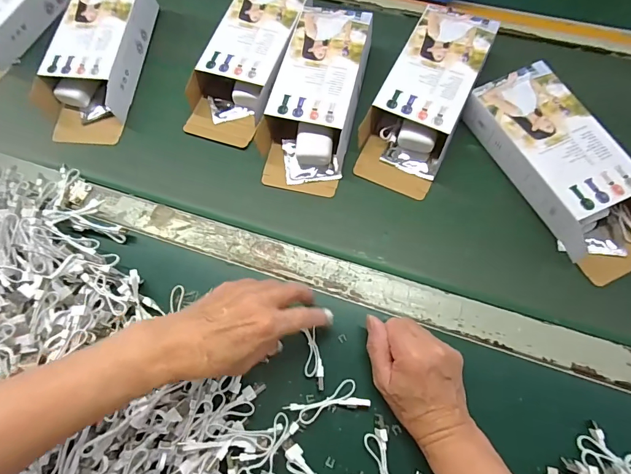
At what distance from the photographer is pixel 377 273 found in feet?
1.41

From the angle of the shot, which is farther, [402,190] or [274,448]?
[402,190]

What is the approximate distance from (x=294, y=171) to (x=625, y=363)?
0.40m

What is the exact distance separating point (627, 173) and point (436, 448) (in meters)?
0.34

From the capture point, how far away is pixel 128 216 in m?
0.47

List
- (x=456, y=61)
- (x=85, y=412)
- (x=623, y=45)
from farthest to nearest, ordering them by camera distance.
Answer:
(x=623, y=45), (x=456, y=61), (x=85, y=412)

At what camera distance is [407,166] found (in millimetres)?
482

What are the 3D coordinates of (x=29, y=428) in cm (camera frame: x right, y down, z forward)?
(-18.5, 12.3, 24.6)

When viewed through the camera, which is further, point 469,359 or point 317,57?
point 317,57

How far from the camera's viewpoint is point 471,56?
48.0 centimetres

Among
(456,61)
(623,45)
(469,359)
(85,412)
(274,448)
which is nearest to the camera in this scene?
(85,412)

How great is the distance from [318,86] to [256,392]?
1.157ft

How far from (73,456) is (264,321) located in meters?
0.21

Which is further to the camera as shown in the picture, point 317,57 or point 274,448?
point 317,57

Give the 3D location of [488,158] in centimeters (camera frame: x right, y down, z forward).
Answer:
(21.4, -9.6, 48.1)

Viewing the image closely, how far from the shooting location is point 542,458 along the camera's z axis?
0.36m

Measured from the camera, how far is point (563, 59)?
557 millimetres

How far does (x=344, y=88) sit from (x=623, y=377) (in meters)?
0.42

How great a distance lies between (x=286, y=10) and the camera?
51.9cm

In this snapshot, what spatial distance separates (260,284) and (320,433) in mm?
155

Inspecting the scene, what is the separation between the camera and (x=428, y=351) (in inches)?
13.47

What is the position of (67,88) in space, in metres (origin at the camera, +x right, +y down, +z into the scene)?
(-0.336, -0.201, 0.509)

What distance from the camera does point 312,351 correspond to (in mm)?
391
